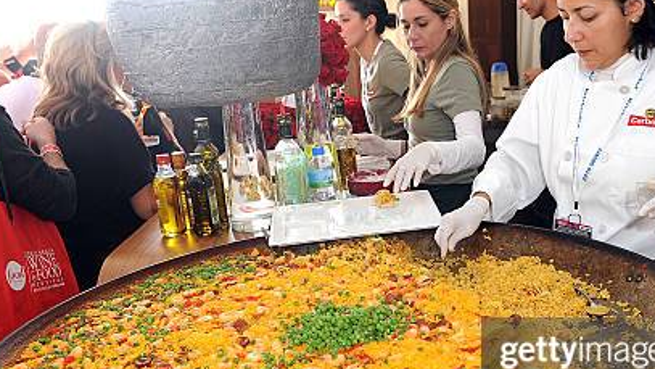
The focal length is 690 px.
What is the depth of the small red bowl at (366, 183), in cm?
282.4
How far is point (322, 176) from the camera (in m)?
2.60
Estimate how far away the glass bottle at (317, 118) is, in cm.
284.6
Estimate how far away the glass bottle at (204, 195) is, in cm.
249.6
